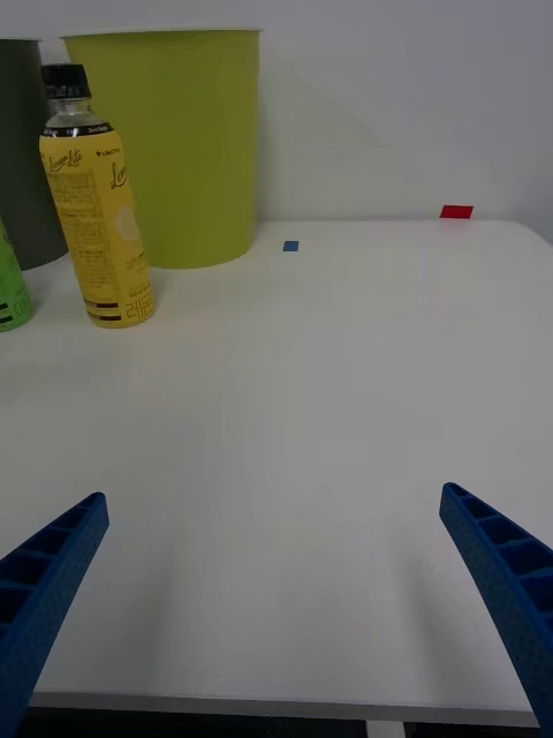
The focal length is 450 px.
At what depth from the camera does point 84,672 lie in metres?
0.190

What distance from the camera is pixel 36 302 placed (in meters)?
0.478

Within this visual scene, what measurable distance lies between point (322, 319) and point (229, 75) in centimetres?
25.5

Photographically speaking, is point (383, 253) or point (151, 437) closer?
point (151, 437)

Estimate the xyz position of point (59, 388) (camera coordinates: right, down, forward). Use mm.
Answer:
(-170, 14, 354)

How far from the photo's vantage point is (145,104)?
0.426 meters

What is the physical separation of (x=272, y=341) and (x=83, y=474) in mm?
190

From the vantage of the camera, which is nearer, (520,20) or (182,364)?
(182,364)

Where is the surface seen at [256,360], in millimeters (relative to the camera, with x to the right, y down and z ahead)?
(-15, -8, 378)

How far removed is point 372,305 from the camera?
0.452 meters

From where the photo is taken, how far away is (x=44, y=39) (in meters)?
0.554

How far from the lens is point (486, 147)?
0.608 meters

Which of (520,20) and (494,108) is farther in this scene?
(494,108)

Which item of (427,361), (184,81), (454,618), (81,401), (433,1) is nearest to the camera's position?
(454,618)

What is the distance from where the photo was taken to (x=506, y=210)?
0.658 m

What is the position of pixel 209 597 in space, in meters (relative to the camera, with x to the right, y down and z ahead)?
(-0.031, 0.109, 0.215)

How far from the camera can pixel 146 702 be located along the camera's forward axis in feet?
0.603

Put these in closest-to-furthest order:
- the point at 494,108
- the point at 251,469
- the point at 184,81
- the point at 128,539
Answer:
the point at 128,539 < the point at 251,469 < the point at 184,81 < the point at 494,108

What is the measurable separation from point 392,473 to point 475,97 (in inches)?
21.29

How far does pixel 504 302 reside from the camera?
44.9 cm

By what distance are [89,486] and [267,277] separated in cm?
31.6

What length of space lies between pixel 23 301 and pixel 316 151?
0.425 meters

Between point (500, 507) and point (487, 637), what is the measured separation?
0.075 meters
